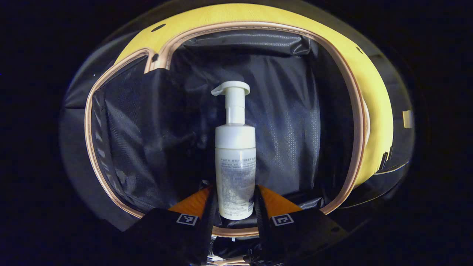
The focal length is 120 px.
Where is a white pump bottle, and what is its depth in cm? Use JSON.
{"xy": [235, 162], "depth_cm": 10.7}
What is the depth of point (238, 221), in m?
0.135
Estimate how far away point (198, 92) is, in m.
0.139
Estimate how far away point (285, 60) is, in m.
0.149
